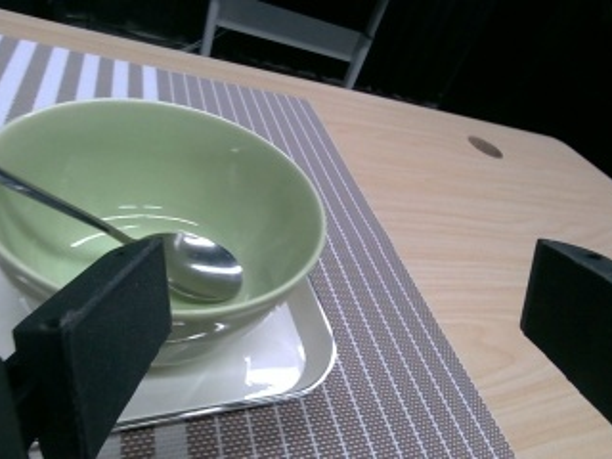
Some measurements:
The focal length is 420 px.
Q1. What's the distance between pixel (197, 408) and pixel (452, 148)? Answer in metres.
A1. 0.420 metres

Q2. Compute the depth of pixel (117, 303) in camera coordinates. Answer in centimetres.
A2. It's roughly 7.2 centimetres from the lens.

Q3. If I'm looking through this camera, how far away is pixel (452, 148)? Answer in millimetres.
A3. It's roughly 484 millimetres from the lens.

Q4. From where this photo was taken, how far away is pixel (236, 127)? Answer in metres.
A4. The camera is 0.202 metres from pixel (236, 127).

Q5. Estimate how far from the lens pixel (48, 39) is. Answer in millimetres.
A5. 350 millimetres or so.

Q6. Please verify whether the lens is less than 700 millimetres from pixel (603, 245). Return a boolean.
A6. True

